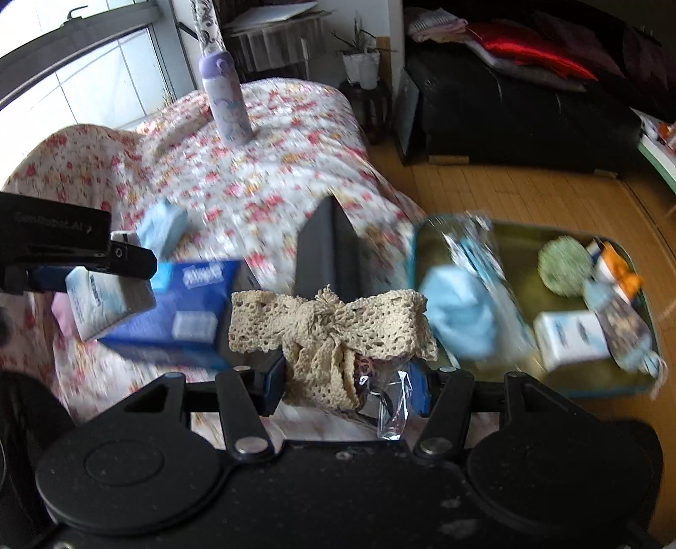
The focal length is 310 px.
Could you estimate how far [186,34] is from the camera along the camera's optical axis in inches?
35.13

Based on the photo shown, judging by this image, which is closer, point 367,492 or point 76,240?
point 367,492

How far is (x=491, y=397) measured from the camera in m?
0.081

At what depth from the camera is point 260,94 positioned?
65.9 cm

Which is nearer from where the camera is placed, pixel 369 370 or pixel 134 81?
pixel 369 370

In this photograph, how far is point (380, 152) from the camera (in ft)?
3.705

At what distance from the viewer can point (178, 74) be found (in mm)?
1031

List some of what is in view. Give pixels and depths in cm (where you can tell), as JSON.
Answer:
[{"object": "black sofa", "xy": [507, 114], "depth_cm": 82.0}, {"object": "flowered cloth", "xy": [262, 178], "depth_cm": 42.7}, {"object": "beige lace bow", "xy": [334, 330]}, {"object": "lilac bottle", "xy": [226, 101], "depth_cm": 44.3}, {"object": "teal-rimmed tray", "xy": [634, 389]}]

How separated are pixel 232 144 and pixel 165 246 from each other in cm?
25.9

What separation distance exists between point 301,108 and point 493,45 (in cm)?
64.6

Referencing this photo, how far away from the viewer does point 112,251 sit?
119mm

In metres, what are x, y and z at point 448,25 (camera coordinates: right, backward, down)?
(0.396, -0.883, -0.981)

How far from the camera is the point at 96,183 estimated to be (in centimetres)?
40.7

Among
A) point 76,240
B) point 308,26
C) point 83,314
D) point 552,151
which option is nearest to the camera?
point 76,240

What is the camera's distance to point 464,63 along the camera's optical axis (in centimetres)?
83.2

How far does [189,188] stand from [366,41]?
0.941 m

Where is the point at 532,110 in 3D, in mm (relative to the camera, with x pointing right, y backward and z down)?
(605, -788, -549)

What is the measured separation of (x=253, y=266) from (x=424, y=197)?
2.472 feet
